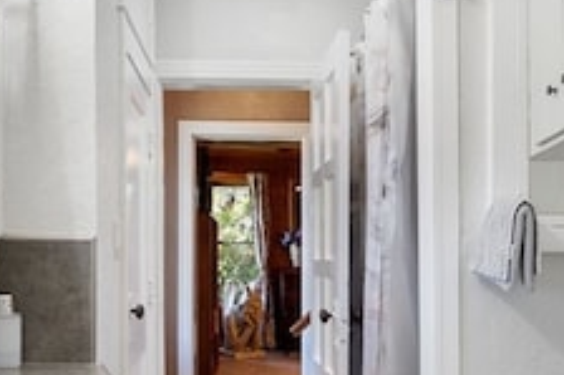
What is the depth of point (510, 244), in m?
1.465
